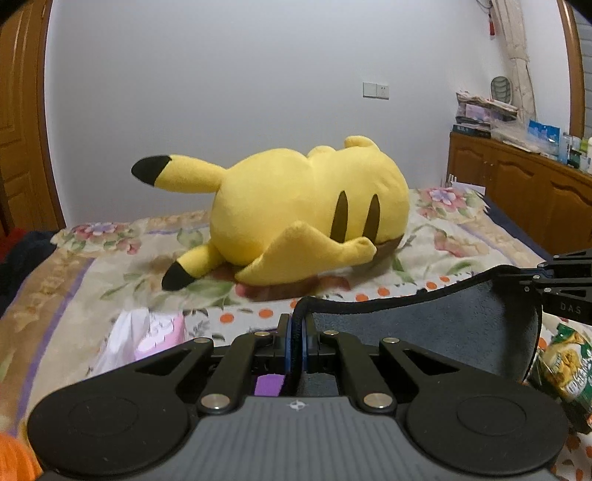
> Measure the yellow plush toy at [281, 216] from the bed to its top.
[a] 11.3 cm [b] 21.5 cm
[b] 21.5 cm
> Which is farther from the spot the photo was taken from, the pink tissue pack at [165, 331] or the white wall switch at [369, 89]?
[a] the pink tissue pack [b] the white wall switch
[b] the white wall switch
